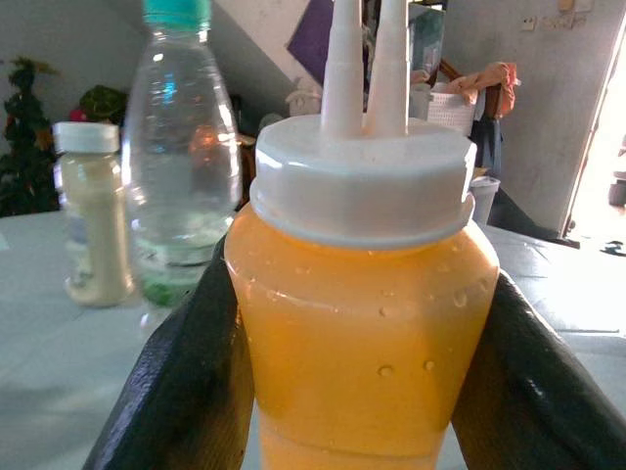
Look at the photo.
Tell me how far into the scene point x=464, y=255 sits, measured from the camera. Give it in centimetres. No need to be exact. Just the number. 6
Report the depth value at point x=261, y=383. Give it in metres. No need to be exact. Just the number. 0.07
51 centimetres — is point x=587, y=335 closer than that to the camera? yes
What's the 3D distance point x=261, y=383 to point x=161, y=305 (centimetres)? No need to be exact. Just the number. 18
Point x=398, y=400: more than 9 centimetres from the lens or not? no
